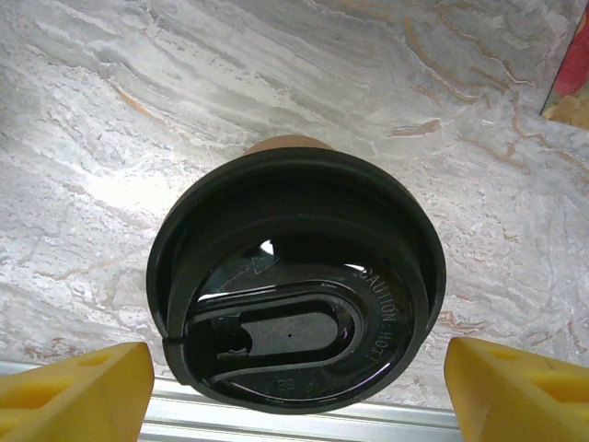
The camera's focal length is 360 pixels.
### Distance from camera to the surface at (x=381, y=138) minus distance to the surface at (x=424, y=223): what is it? No need to be exact. Tell me briefly.
Around 82mm deeper.

### What is the distance between the camera and the surface at (x=302, y=207)? No need to be exact. Tell me briefly.
85mm.

### Does the gap between the lens and the surface at (x=86, y=34) exceed 82mm?
yes

### At what distance from the camera does the surface at (x=193, y=221) appear? No need to be exact. Answer in a sentence.
Its depth is about 93mm.

### distance from camera to the surface at (x=407, y=239)? No need to be exact. Answer in a sentence.
Its depth is about 96mm.

